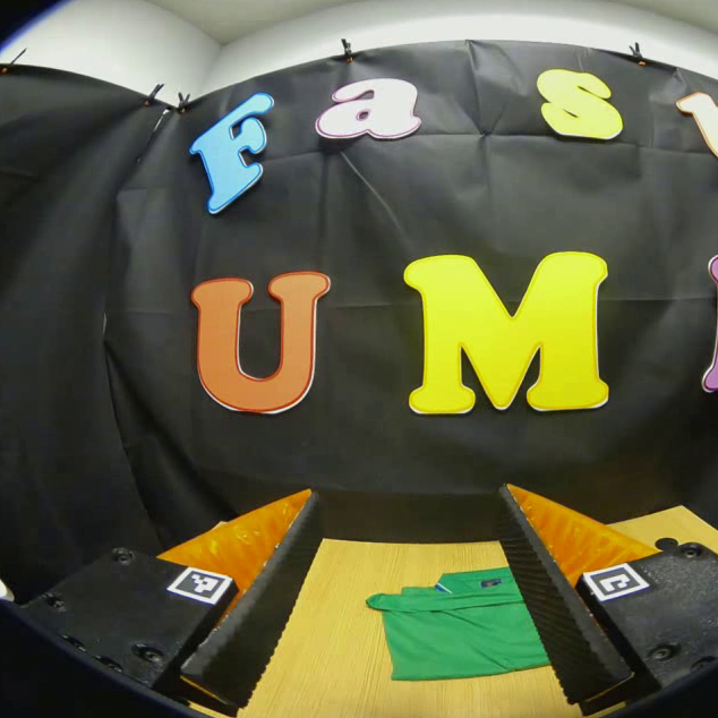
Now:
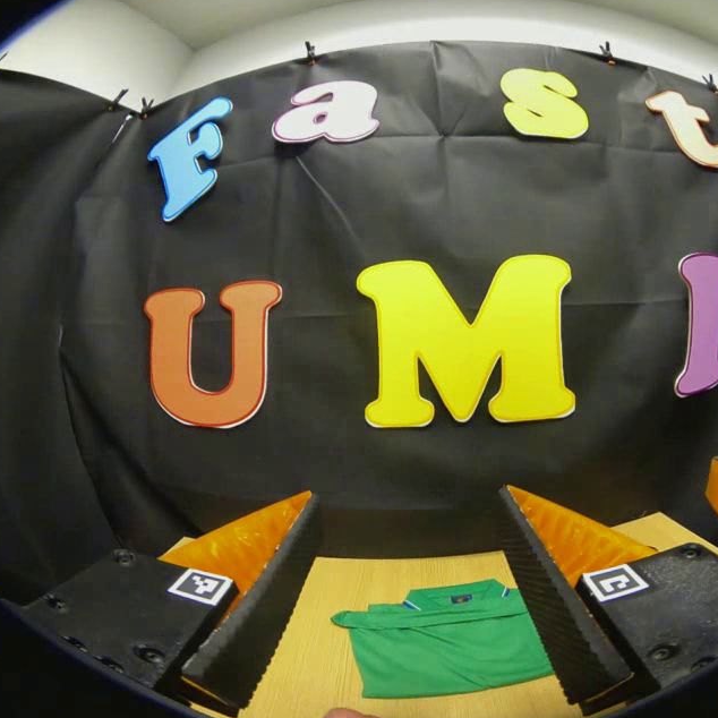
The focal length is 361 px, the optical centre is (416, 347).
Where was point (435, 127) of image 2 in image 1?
[475, 126]
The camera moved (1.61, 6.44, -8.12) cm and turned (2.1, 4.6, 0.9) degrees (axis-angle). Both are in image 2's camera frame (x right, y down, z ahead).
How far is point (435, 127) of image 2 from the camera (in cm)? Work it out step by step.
In image 1: (475, 126)
Lens distortion: too large to triangulate
Depth by eye ≈ 56.9 cm
